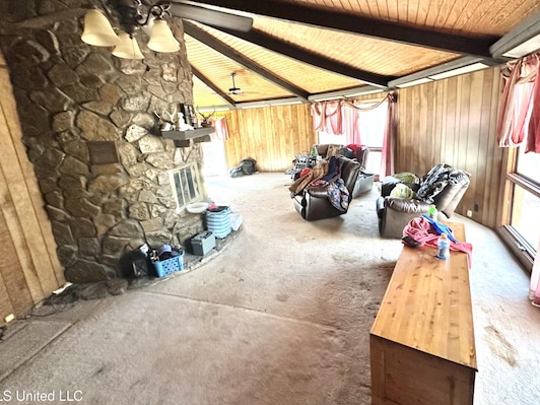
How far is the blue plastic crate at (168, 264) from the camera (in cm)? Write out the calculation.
Edge pixels: (154, 270), (184, 261)
True span ~ 33.2 cm
Span in the image = sqrt((184 - 154)**2 + (270 - 261)**2) = 31 px
Focal length ~ 260 px
Distance from the camera = focal length * true span / span in the image = 260 * 33.2 / 31 = 278.5 cm
